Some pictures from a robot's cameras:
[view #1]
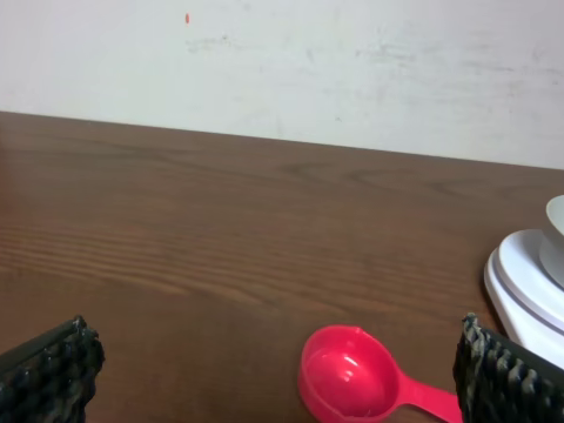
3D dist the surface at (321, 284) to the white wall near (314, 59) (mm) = 333
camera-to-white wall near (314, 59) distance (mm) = 526
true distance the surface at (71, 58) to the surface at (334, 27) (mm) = 377
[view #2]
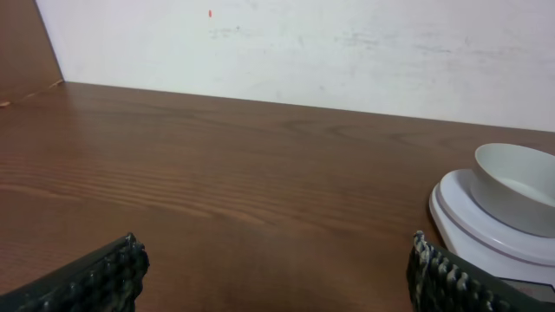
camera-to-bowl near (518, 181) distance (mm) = 323
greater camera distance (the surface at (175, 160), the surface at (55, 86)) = surface at (55, 86)
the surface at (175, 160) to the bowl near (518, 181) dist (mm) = 433
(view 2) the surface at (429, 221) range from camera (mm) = 336
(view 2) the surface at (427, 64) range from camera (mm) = 529
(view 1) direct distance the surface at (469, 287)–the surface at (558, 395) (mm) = 313
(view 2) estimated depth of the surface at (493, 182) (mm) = 264
